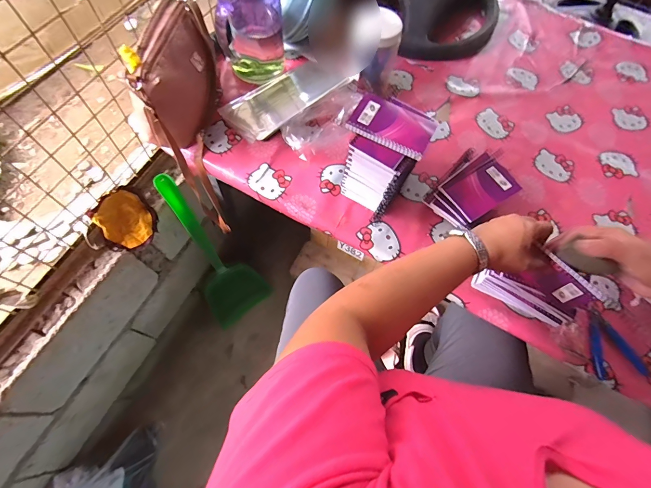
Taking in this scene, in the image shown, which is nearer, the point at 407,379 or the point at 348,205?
the point at 407,379

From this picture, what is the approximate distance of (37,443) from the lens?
0.818 m

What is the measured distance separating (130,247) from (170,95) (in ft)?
1.339

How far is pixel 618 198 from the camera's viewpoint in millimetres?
688

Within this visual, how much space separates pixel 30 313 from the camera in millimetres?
723

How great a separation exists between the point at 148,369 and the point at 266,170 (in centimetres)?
87.9

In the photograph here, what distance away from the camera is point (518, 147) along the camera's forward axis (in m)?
0.732

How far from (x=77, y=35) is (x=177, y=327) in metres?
0.939

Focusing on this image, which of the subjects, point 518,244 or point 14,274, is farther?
point 14,274

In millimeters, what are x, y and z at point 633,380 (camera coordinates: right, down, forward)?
(500, 221, 549)

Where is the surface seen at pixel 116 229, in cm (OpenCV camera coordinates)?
(-49.8, -3.4, 80.6)

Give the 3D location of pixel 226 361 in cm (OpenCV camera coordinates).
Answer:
(-34.6, 40.8, 117.7)

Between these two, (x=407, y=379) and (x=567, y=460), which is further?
(x=407, y=379)

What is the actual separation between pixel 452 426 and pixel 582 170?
71.8cm

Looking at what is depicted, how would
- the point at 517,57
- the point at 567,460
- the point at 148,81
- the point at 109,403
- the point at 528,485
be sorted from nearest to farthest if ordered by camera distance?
the point at 528,485, the point at 567,460, the point at 148,81, the point at 517,57, the point at 109,403

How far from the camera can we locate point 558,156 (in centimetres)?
72.6

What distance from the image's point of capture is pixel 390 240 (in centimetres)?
62.7

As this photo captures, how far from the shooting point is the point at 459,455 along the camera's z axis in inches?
7.62

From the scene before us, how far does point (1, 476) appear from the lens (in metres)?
0.763

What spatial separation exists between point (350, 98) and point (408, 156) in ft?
0.844

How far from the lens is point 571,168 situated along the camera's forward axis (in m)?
0.714

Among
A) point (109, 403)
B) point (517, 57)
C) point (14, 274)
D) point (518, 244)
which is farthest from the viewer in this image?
point (109, 403)

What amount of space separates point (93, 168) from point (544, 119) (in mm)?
994
